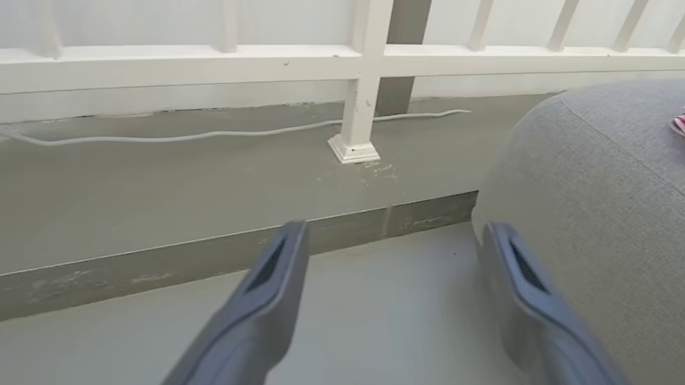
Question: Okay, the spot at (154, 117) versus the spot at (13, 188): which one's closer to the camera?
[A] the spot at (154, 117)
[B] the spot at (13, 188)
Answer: B

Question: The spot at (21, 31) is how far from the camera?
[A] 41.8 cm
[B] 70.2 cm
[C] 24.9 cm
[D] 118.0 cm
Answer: B

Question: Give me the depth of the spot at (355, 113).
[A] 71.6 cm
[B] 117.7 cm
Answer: A

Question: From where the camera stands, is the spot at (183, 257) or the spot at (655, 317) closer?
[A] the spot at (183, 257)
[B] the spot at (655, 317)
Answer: B

